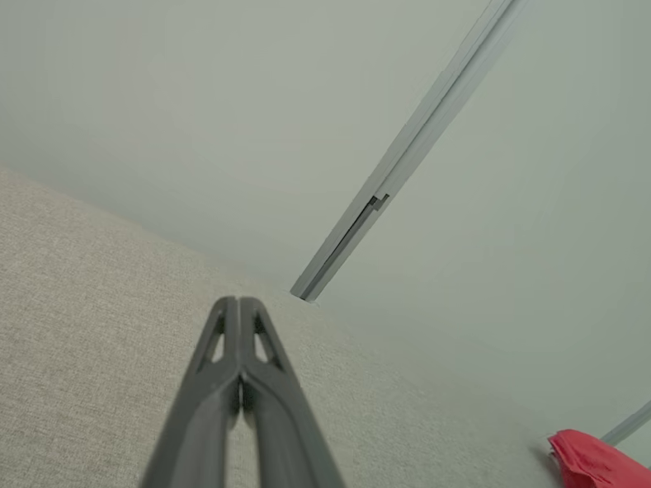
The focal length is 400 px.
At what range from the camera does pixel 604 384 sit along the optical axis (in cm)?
113.7

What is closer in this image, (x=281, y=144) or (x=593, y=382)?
(x=281, y=144)

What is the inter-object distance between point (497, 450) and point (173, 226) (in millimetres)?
594

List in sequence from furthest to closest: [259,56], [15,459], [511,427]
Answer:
1. [259,56]
2. [511,427]
3. [15,459]

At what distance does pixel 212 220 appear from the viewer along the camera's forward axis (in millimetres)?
734

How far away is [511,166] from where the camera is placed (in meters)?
0.834

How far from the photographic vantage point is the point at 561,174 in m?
0.863

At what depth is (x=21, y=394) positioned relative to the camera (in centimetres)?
18.1

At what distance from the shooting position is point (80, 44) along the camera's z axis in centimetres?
57.3

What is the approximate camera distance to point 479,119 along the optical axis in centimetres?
78.6

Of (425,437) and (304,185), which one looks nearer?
(425,437)

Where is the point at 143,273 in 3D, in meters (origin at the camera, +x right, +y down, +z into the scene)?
(-0.165, 0.026, 0.347)

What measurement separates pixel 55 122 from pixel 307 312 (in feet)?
1.686

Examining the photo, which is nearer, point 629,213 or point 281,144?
point 281,144

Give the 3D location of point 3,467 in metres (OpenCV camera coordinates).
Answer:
(-0.144, 0.101, 0.149)

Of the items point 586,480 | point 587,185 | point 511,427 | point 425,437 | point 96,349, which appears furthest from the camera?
point 587,185

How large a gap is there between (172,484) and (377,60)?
0.734 metres

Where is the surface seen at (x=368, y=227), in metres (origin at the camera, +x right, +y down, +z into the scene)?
(0.083, -0.031, 0.826)

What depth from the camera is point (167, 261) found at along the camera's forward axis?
39.8 cm

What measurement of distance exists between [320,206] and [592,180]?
53.1 centimetres

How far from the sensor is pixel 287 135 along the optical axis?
2.331ft

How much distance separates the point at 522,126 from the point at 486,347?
19.70 inches

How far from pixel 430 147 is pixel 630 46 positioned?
1.206 feet
